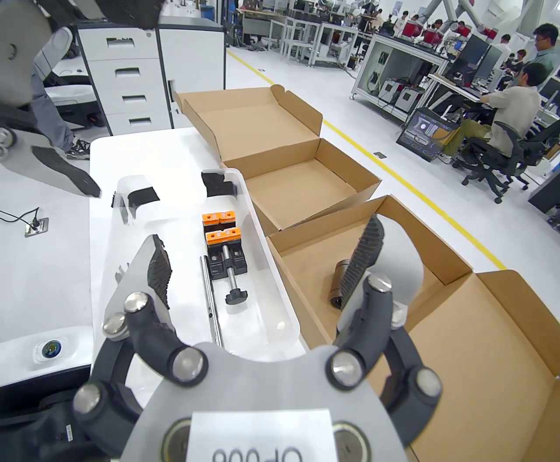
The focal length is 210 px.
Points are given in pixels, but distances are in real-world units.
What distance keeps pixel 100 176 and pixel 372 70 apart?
384.5 centimetres

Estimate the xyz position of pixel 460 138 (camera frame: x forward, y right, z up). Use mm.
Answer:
(2134, 2047, 907)

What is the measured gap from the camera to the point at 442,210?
1.861 metres

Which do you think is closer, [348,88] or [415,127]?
[415,127]

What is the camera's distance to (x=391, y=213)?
0.460 meters

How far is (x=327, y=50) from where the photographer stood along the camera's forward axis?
4172 millimetres

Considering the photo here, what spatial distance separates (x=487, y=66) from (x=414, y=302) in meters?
3.432

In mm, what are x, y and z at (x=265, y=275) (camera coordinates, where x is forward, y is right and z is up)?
(303, -10, -76)

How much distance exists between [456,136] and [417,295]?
2707 millimetres

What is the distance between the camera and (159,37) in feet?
3.182

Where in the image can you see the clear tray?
[273, 271]

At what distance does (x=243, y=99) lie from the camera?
627mm

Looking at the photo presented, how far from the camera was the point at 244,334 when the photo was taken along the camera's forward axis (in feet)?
0.987

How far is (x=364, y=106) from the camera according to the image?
3.143 m

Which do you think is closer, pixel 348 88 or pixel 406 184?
pixel 406 184

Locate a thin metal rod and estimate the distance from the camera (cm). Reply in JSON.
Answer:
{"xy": [211, 302], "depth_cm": 31.2}

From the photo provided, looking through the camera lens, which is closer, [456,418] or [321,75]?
[456,418]

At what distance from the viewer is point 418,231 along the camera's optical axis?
0.421 metres

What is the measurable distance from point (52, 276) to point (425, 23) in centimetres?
487.2

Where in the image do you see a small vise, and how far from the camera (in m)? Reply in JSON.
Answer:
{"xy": [224, 249], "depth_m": 0.350}
